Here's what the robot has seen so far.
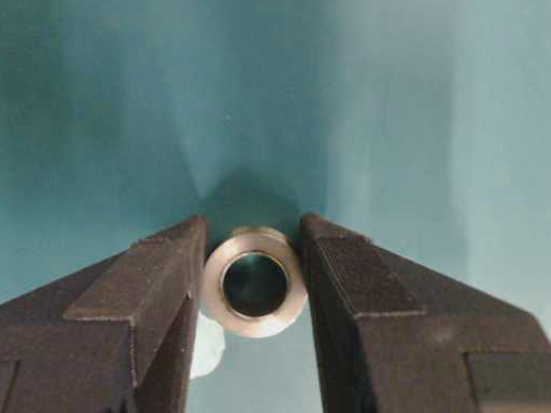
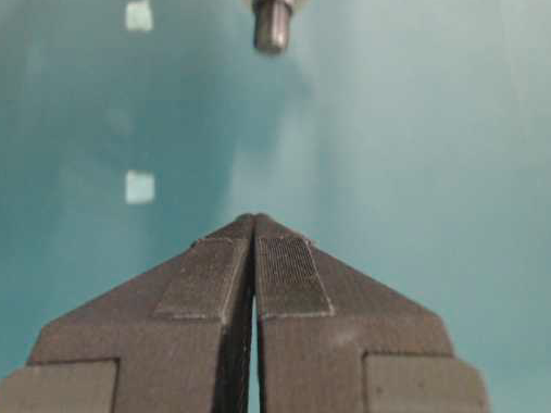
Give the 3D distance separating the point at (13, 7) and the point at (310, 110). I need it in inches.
About 5.9 inches.
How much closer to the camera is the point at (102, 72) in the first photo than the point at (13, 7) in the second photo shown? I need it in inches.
7.1 inches.
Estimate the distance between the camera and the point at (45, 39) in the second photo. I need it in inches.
About 12.7 inches.
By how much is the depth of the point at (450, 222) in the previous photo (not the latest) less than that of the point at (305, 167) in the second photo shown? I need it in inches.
6.0 inches.
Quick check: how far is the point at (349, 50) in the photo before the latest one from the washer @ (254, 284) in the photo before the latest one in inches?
About 2.2 inches.
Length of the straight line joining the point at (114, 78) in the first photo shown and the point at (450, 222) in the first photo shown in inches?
About 3.2 inches.
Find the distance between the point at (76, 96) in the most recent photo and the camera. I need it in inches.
About 12.3 inches.
